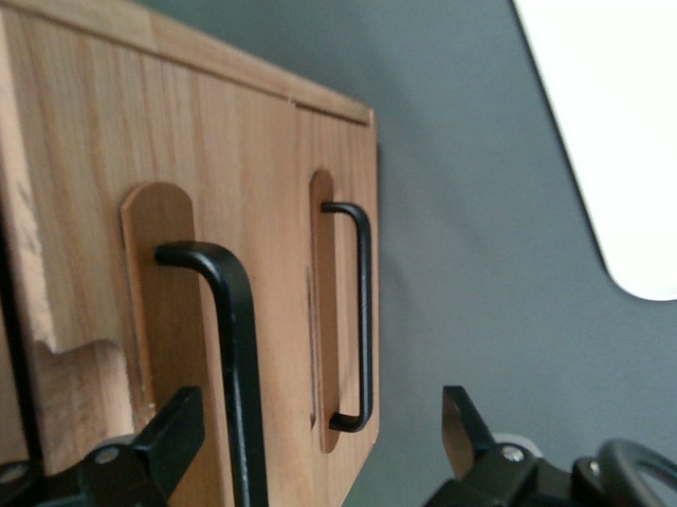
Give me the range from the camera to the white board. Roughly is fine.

Around 31 cm

